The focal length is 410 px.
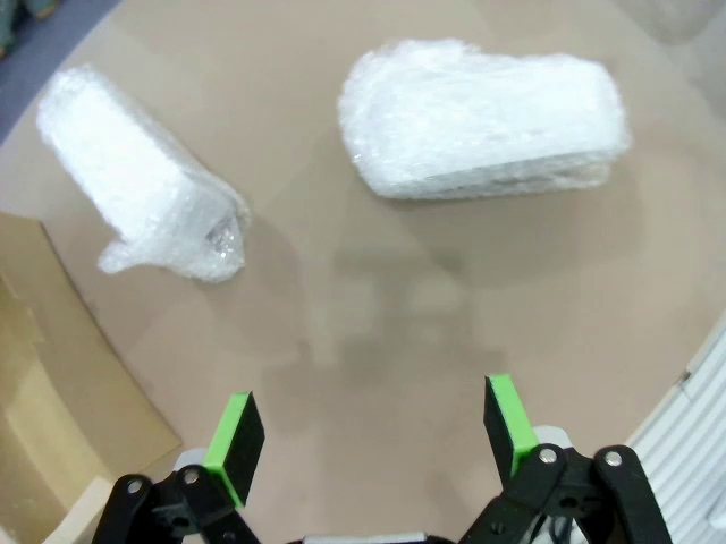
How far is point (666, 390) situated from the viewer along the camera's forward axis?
0.245m

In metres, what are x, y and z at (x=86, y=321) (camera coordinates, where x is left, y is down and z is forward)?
(0.217, 0.034, 0.269)

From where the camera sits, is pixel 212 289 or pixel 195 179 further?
pixel 212 289

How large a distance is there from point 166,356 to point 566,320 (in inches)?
11.19

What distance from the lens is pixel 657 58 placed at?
0.250m

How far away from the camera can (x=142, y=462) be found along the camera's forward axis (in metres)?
0.218

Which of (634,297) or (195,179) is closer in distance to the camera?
(195,179)

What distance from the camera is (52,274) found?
264 mm

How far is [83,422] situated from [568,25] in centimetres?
44.7

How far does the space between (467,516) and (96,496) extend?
9.76 inches

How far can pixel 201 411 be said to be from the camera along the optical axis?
0.893 feet

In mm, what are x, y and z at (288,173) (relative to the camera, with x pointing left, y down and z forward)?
(52, -71, 272)

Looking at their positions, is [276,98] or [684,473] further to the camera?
[684,473]

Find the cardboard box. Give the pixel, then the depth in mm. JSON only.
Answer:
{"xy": [45, 375], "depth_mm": 195}

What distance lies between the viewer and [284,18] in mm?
277

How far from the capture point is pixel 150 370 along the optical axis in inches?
10.88

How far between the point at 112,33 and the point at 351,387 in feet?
1.275

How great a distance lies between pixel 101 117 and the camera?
0.205 metres
